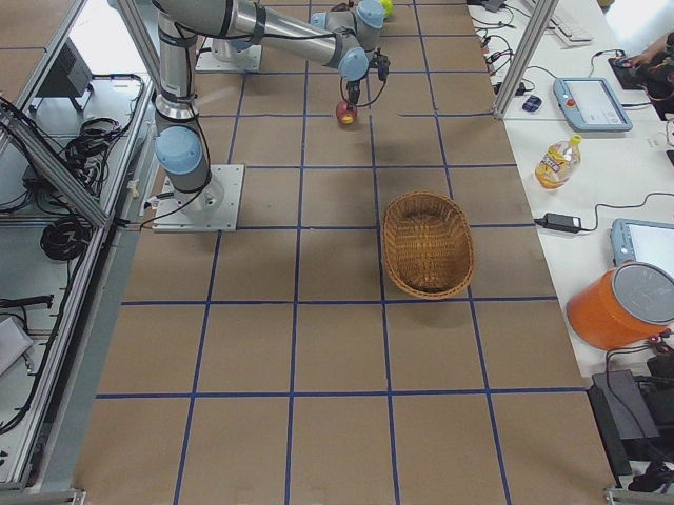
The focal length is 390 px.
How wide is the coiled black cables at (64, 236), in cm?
24.5
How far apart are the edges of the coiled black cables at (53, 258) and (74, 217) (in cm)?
22.0
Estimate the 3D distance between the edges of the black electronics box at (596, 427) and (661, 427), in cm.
13.8
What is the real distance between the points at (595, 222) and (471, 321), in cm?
61.2
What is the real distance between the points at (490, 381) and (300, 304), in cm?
51.6
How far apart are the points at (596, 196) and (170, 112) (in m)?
1.381
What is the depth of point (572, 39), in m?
1.717
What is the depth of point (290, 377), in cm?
96.3
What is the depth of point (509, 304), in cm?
105.1
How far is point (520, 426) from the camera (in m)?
0.904
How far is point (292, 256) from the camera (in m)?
1.131
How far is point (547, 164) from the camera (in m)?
1.297
